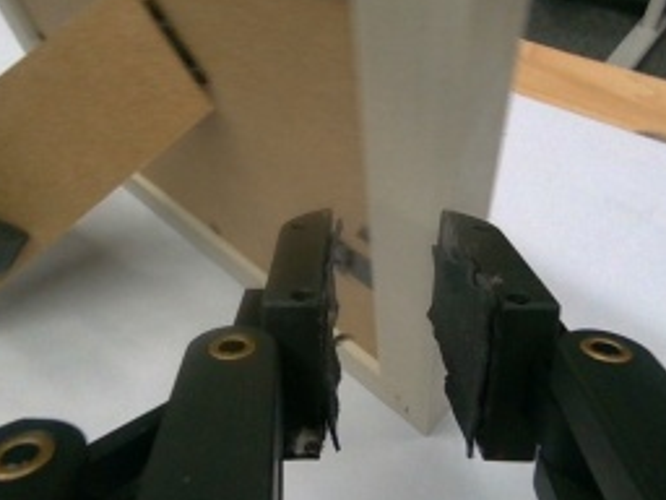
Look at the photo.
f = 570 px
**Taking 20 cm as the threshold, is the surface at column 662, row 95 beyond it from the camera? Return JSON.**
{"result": true}

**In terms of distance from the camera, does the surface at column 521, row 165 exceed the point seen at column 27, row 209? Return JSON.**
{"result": true}

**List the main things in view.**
Black gripper, pale frame-like object, brown flap, white surface, wooden edge

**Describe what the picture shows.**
A black robot gripper with open jaws is near the pale edge of an upright frame-like object with a brown back, standing on a white surface.

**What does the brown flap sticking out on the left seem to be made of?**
It seems to be made of cardboard or fibreboard.

